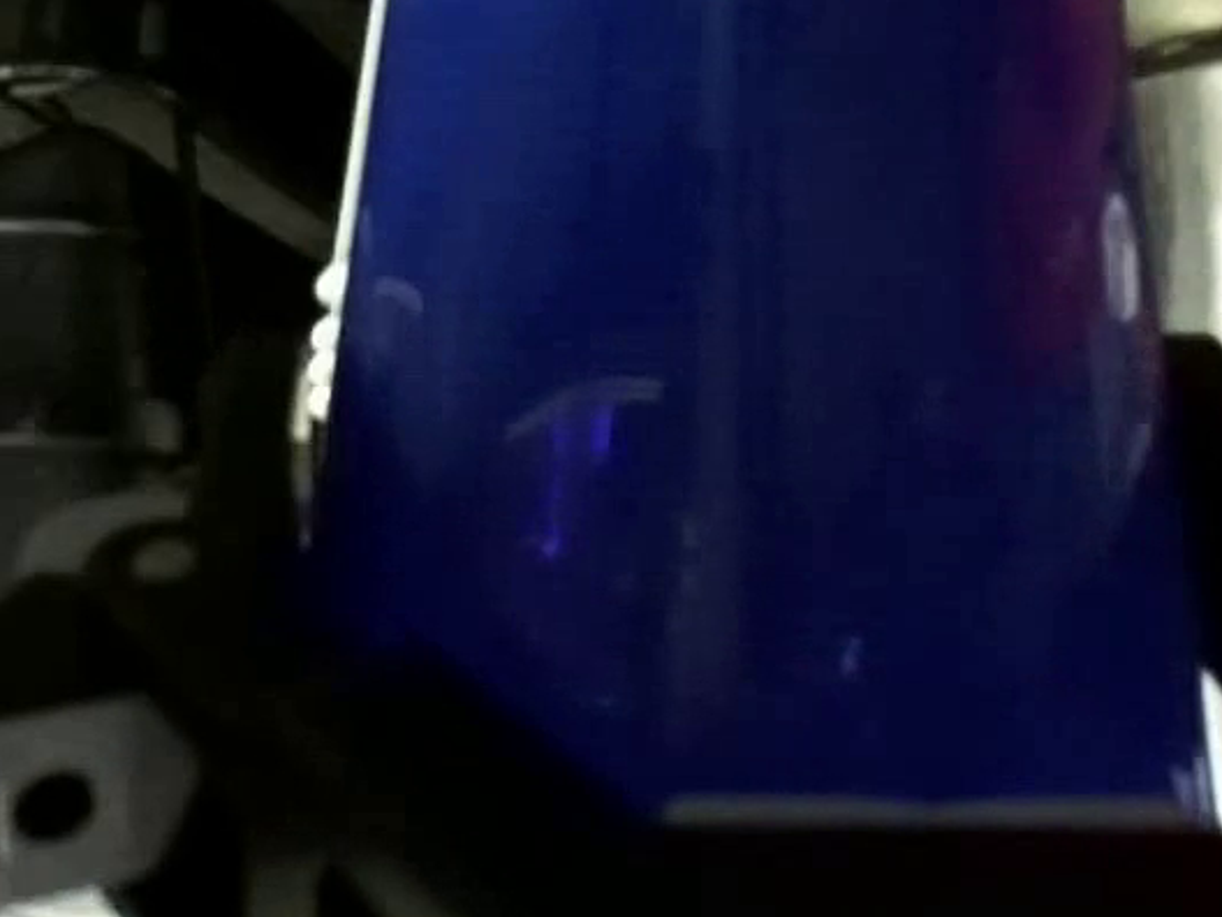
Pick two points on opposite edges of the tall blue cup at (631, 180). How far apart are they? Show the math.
Real size ≈ 6.3 cm
Opposite edges: (361, 191), (1131, 162)
Size in the image = √((1131 - 361)² + (191 - 162)²) = 771 px
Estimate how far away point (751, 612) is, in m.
0.116
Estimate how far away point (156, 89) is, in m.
0.344
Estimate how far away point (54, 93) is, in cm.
34.2
